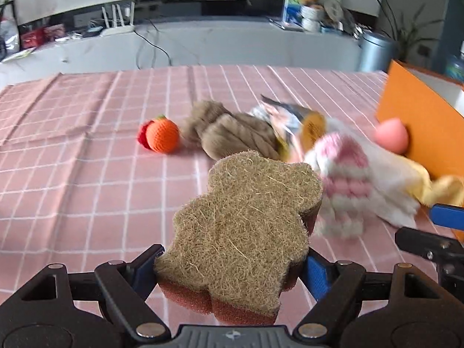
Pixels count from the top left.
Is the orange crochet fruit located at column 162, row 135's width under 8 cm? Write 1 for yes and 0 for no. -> 1
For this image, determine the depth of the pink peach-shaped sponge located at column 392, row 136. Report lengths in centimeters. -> 35.7 cm.
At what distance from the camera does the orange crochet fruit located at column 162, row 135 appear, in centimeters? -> 32.6 cm.
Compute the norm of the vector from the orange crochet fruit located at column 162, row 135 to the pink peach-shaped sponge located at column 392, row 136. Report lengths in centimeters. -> 32.4 cm.
